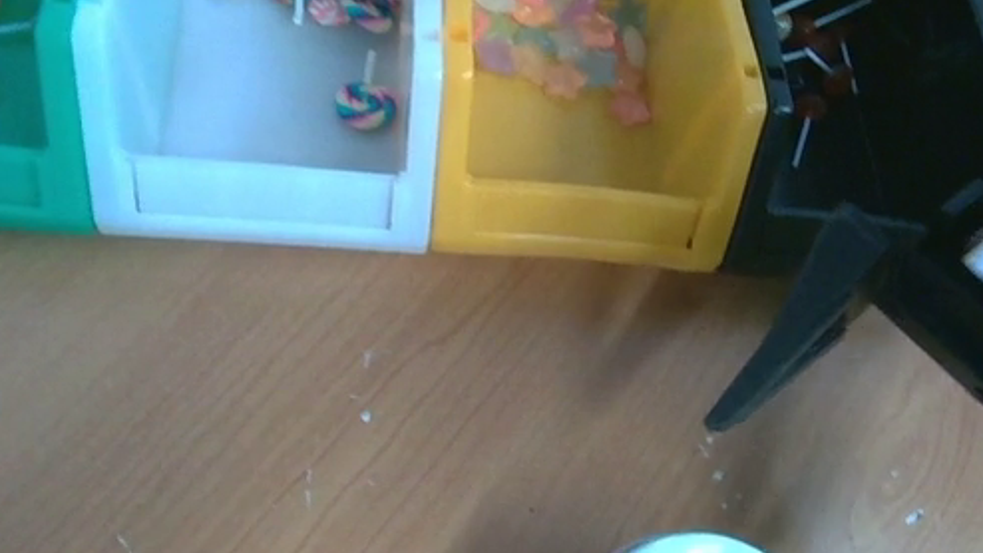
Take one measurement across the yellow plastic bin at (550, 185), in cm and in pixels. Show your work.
Physical span ≈ 12.0 cm
Edge pixels: (447, 80), (765, 94)
Apparent span = sqrt((765 - 447)^2 + (94 - 80)^2) = 318 px
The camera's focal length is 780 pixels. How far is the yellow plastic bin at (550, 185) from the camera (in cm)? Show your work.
Depth = focal length * physical span / apparent span = 780 * 12.0 / 318 = 29.4 cm
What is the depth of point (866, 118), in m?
0.40
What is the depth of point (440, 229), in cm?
29.5
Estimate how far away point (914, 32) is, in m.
0.37
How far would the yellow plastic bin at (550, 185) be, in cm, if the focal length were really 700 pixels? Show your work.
Depth = focal length * physical span / apparent span = 700 * 12.0 / 318 = 26.4 cm
